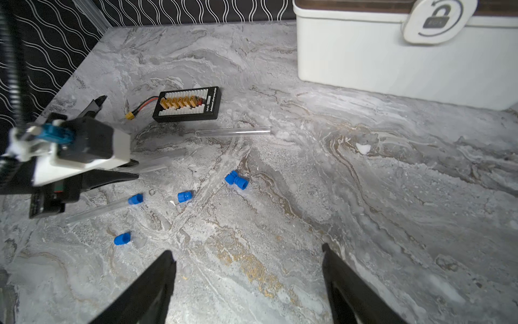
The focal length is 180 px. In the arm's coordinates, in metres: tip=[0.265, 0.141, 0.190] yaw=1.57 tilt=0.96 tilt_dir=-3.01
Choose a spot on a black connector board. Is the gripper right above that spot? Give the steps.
Black connector board: pixel (186, 105)
Spot straight below the gripper: (275, 262)
Gap right in the picture ≈ -0.172 m
Gap up in the picture ≈ 0.273 m
Picture right, in the arm's axes = (cos(yaw), sin(yaw)) = (cos(1.57), sin(1.57)) = (0.001, 1.000)
Picture up, in the arm's axes = (-sin(yaw), cos(yaw)) = (-1.000, 0.001)
Move = gap right * picture right + gap up * picture up = -0.172 * (0.001, 1.000) + 0.273 * (-1.000, 0.001) = (-0.273, -0.172) m
Goal = tip + move = (0.265, 0.141) + (-0.273, -0.172) = (-0.008, -0.031) m
Length of the move = sqrt((-0.273)^2 + (-0.172)^2) = 0.323 m
Lined up (within 0.02 m)? 0.323 >= 0.02, so no
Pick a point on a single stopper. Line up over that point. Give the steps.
Single stopper: pixel (185, 196)
Spot straight below the gripper: (275, 262)
Gap right in the picture ≈ -0.146 m
Gap up in the picture ≈ 0.091 m
Picture right, in the arm's axes = (cos(yaw), sin(yaw)) = (cos(1.57), sin(1.57)) = (0.001, 1.000)
Picture up, in the arm's axes = (-sin(yaw), cos(yaw)) = (-1.000, 0.001)
Move = gap right * picture right + gap up * picture up = -0.146 * (0.001, 1.000) + 0.091 * (-1.000, 0.001) = (-0.091, -0.146) m
Goal = tip + move = (0.265, 0.141) + (-0.091, -0.146) = (0.174, -0.005) m
Length of the move = sqrt((-0.091)^2 + (-0.146)^2) = 0.172 m
Already lined up (within 0.02 m)? 0.172 >= 0.02, so no
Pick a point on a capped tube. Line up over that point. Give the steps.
Capped tube: pixel (98, 211)
Spot straight below the gripper: (275, 262)
Gap right in the picture ≈ -0.327 m
Gap up in the picture ≈ 0.075 m
Picture right, in the arm's axes = (cos(yaw), sin(yaw)) = (cos(1.57), sin(1.57)) = (0.001, 1.000)
Picture up, in the arm's axes = (-sin(yaw), cos(yaw)) = (-1.000, 0.001)
Move = gap right * picture right + gap up * picture up = -0.327 * (0.001, 1.000) + 0.075 * (-1.000, 0.001) = (-0.075, -0.327) m
Goal = tip + move = (0.265, 0.141) + (-0.075, -0.327) = (0.190, -0.186) m
Length of the move = sqrt((-0.075)^2 + (-0.327)^2) = 0.335 m
Already lined up (within 0.02 m)? 0.335 >= 0.02, so no
